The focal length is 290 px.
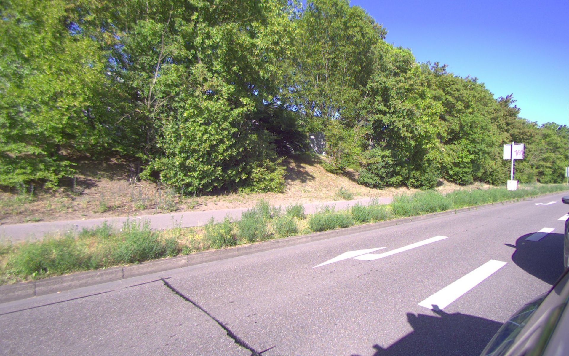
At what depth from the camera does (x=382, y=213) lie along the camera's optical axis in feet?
30.3

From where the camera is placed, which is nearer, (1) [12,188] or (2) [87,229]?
(2) [87,229]

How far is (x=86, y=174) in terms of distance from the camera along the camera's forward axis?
979cm

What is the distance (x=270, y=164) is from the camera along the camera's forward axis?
13.1m

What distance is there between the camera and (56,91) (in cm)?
879

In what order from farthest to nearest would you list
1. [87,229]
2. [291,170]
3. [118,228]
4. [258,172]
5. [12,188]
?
1. [291,170]
2. [258,172]
3. [12,188]
4. [118,228]
5. [87,229]

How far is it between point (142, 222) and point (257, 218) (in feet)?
8.97

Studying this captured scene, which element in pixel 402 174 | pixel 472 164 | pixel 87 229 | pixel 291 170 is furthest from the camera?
pixel 472 164

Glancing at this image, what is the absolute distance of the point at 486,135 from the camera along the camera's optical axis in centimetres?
2622

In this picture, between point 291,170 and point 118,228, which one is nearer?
point 118,228

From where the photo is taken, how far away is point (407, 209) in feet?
33.2

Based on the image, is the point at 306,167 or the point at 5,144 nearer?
the point at 5,144

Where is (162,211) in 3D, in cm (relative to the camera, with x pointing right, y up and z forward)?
(-354, -106, 884)

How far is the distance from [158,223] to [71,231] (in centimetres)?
214

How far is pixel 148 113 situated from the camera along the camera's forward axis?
39.2 ft

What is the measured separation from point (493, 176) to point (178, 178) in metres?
37.3

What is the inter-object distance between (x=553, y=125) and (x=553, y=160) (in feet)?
61.7

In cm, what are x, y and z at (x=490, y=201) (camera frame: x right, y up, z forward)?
(1180, -145, 1652)

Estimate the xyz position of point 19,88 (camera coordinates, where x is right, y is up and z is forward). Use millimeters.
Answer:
(-7399, 2342, 8319)

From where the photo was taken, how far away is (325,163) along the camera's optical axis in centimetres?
1874

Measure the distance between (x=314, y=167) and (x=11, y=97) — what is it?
45.9 ft

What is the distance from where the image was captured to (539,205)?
1653cm

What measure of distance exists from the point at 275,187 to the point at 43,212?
8.23 meters
